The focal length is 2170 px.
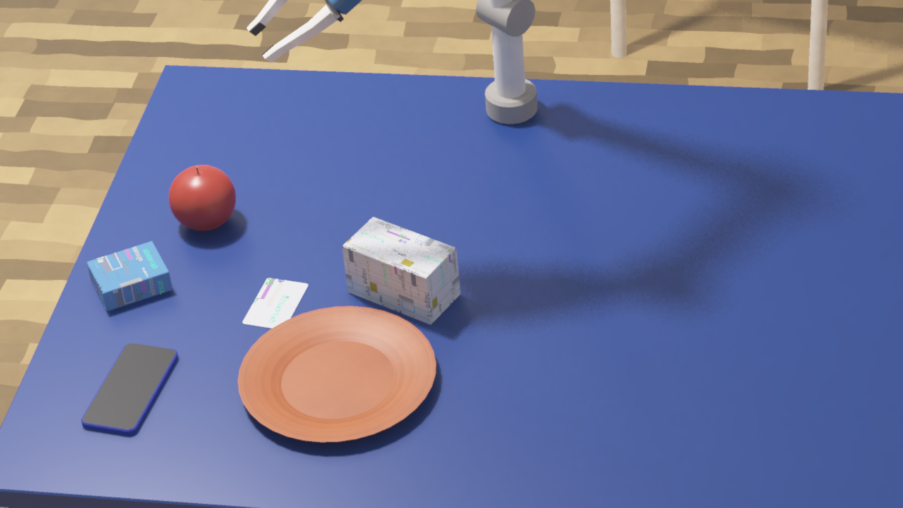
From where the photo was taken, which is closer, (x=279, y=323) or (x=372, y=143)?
(x=279, y=323)

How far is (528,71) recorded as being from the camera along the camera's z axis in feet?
13.212

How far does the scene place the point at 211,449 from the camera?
2.435 m

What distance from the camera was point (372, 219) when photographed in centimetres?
261.5

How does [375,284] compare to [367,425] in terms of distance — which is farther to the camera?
[375,284]

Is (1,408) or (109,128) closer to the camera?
(1,408)

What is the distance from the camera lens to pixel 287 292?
2.633 m

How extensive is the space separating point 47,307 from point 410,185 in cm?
104.1

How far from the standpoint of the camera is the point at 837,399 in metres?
2.427

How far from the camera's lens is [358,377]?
2.503 meters

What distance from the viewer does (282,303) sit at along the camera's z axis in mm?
2619

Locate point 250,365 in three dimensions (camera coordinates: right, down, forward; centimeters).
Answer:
(-23.3, 13.0, 251.6)

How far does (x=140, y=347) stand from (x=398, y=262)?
321 mm

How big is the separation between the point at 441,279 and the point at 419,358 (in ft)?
0.346

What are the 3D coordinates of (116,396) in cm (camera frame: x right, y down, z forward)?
(-38.6, 16.4, 250.1)

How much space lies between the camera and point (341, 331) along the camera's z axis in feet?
8.400

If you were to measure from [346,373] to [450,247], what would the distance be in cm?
19.7

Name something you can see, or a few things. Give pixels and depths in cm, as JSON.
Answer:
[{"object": "box", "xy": [129, 276], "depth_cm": 263.3}, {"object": "phone", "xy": [130, 389], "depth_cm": 250.9}]
